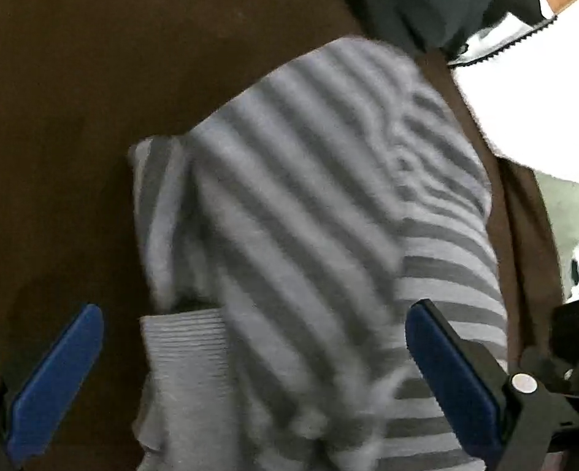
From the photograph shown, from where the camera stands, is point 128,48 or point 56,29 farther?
point 128,48

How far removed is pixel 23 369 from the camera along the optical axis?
0.07 metres

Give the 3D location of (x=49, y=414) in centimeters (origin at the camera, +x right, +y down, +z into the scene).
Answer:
(-5.6, 4.5, 7.0)

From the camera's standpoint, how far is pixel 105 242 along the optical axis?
151mm

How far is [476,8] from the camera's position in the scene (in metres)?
0.39

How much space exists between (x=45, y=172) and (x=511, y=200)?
60.1cm

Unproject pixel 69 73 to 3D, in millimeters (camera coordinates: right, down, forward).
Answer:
(-105, -77, 147)

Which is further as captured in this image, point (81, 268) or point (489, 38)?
point (489, 38)

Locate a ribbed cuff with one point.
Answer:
(186,351)

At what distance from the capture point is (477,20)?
42.8 cm

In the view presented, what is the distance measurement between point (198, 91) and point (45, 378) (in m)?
0.17

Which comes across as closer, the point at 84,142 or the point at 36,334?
the point at 36,334

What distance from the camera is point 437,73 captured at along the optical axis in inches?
17.85

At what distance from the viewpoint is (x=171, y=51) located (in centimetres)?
19.0

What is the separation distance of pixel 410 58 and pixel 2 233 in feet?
1.42

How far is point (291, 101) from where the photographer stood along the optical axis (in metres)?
0.13

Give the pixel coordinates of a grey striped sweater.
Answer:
[309, 271]

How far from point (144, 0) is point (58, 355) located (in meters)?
0.20

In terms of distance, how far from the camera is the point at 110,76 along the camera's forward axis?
0.16m
